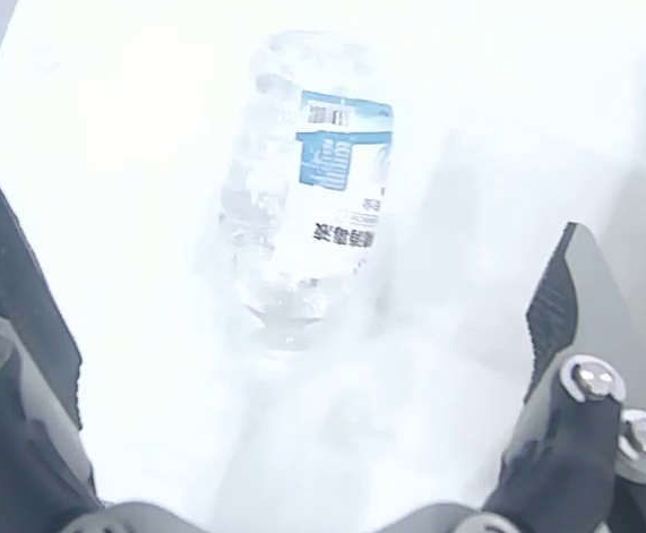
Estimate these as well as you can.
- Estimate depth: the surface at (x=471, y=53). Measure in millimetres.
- 311 millimetres
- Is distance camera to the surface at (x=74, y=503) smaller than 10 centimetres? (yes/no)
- yes
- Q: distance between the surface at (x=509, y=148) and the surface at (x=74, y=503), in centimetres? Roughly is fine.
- 31 centimetres
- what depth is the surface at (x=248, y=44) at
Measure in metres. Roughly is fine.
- 0.29 metres
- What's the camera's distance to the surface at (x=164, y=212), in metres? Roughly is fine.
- 0.30 metres
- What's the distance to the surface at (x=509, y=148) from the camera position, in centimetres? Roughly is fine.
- 33 centimetres
